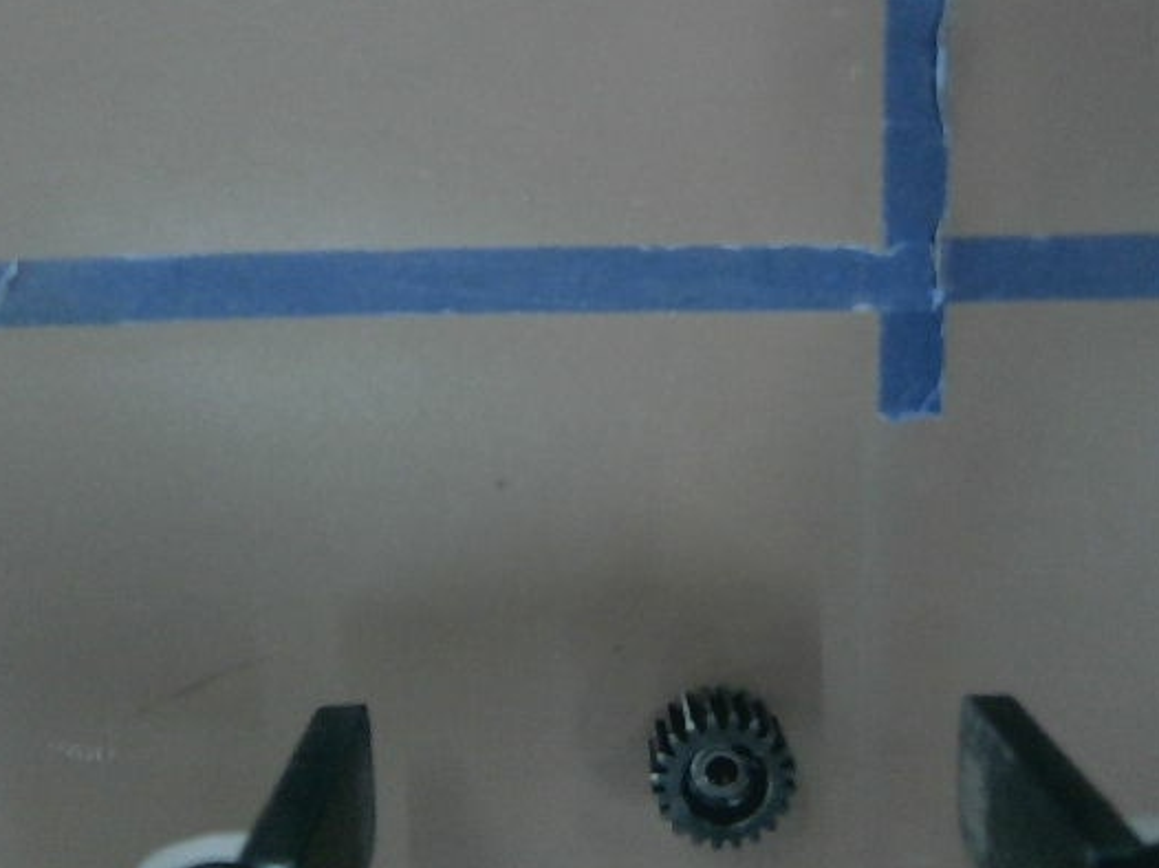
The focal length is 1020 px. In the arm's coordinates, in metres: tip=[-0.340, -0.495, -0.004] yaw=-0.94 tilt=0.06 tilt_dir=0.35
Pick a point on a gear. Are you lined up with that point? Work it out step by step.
Gear: at (721, 761)
Spot straight below the gripper: (658, 729)
Offset right in the image ≈ 0.009 m
Offset up in the image ≈ -0.004 m
Image right, in the arm's axes = (cos(yaw), sin(yaw)) = (cos(-0.94), sin(-0.94)) = (0.590, -0.808)
Image up, in the arm's axes = (-sin(yaw), cos(yaw)) = (0.808, 0.590)
Move = offset right × image right + offset up × image up = 0.009 × (0.590, -0.808) + (-0.004) × (0.808, 0.590) = (0.002, -0.010) m
Target = tip + move = (-0.340, -0.495) + (0.002, -0.010) = (-0.338, -0.505) m
Length of the move = √(0.002² + (-0.010)²) = 0.010 m
Lined up (within 0.02 m)? 0.010 < 0.02, so yes
